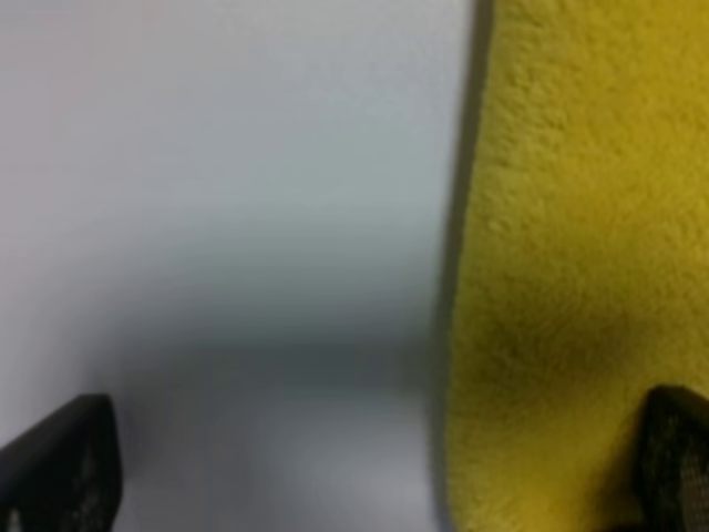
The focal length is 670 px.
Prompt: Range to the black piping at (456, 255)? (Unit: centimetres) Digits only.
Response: 11.3

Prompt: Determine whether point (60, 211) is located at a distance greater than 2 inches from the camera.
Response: yes

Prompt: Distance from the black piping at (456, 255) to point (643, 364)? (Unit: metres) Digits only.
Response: 0.036

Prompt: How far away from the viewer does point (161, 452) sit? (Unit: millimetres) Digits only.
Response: 125

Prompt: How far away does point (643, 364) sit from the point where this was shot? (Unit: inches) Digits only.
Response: 4.5

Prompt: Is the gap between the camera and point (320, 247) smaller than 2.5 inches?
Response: no

